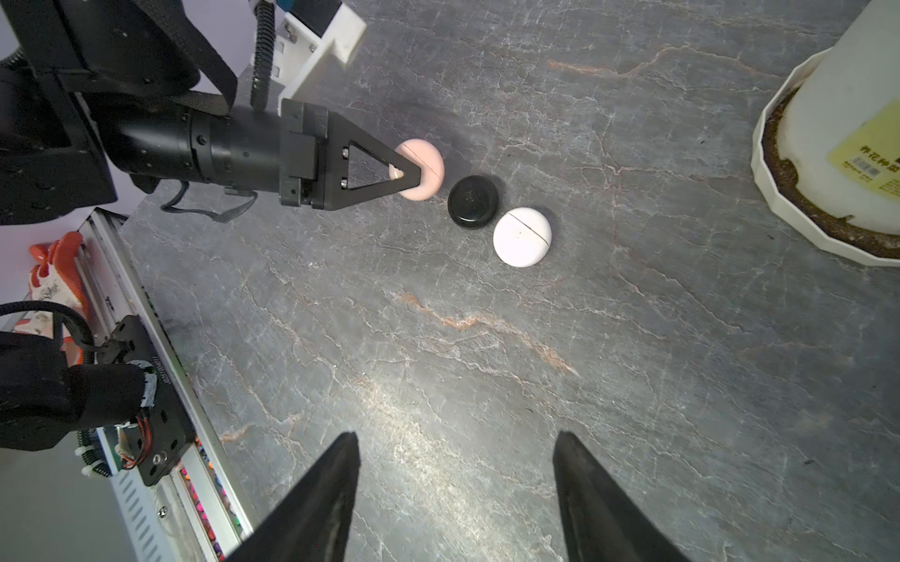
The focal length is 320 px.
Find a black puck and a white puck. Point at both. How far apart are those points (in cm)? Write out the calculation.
Black puck: pixel (473, 202), depth ≈ 29.4 cm
White puck: pixel (523, 227), depth ≈ 27.1 cm
Gap across the image ≈ 4.9 cm
Depth gap = 29.4 − 27.1 = 2.3 cm
Total distance = √(gap across the image² + depth gap²) = √(4.9² + 2.3²) = 5.4 cm
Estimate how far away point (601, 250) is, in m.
0.267
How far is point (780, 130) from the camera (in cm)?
23.6
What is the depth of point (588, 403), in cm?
24.4
